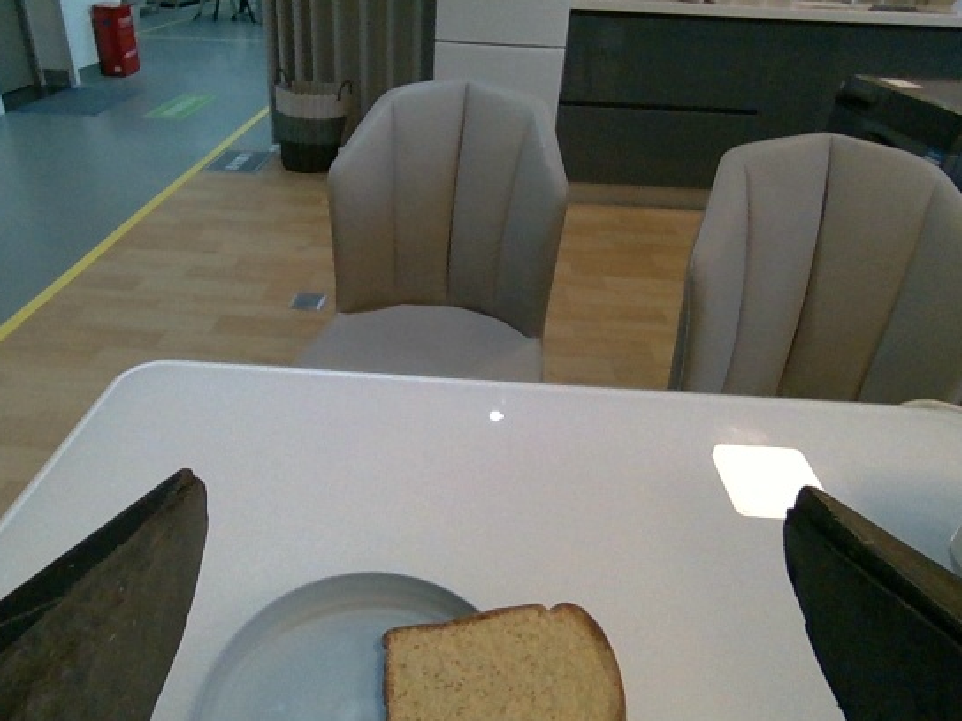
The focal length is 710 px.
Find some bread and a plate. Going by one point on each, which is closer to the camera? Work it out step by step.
Bread: pixel (504, 690), depth ≈ 41.5 cm
Plate: pixel (290, 679), depth ≈ 45.7 cm
Compare the depths: 41.5 < 45.7
Closer: bread
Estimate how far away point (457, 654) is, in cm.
44.3
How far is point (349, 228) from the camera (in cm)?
123.6
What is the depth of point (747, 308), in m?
1.095
